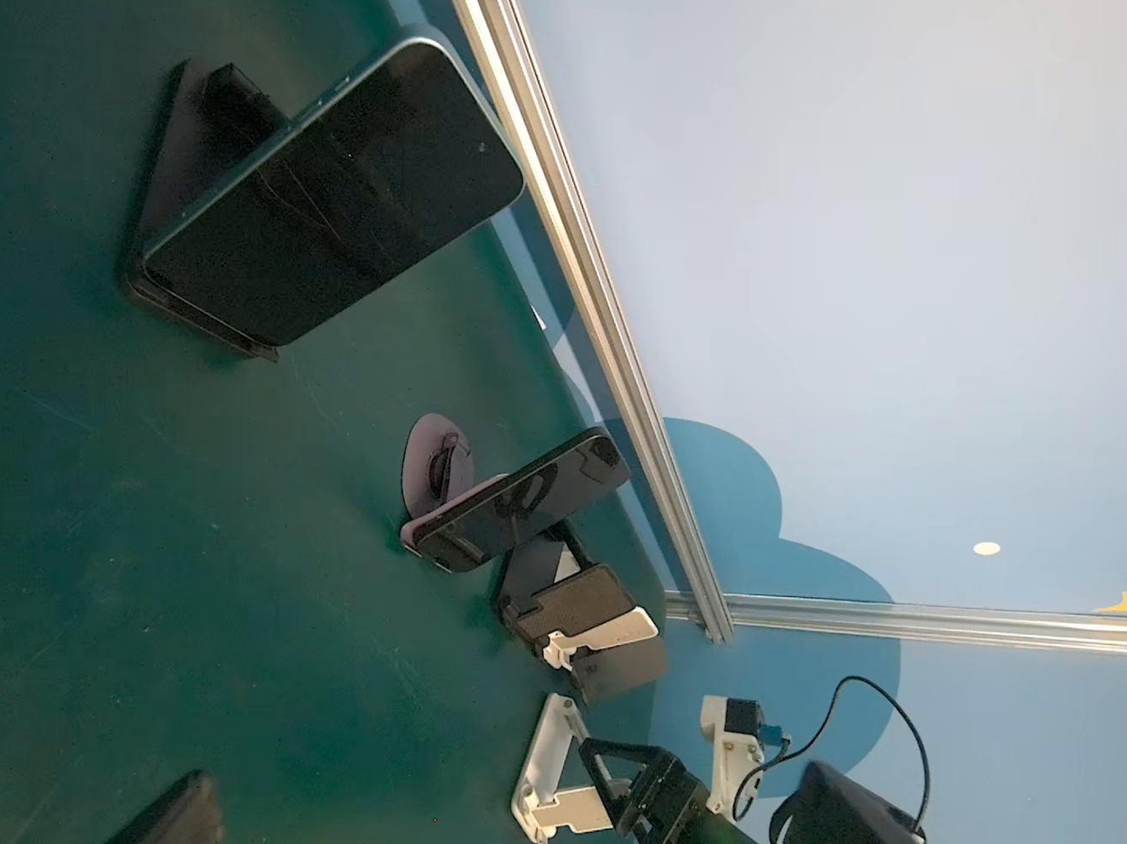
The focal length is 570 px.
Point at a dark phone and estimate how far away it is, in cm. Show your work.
Location: (482, 527)
Edge pixels: (429, 557), (618, 450)
Span in pixels = √((618 − 429)² + (557 − 450)²) = 217 px
Physical span ≈ 14.3 cm
Distance from the camera = focal length × physical span / span in pixels = 570 × 14.3 / 217 = 37.6 cm
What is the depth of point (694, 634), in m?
0.893
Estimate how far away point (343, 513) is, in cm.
33.3
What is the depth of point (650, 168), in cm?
44.2
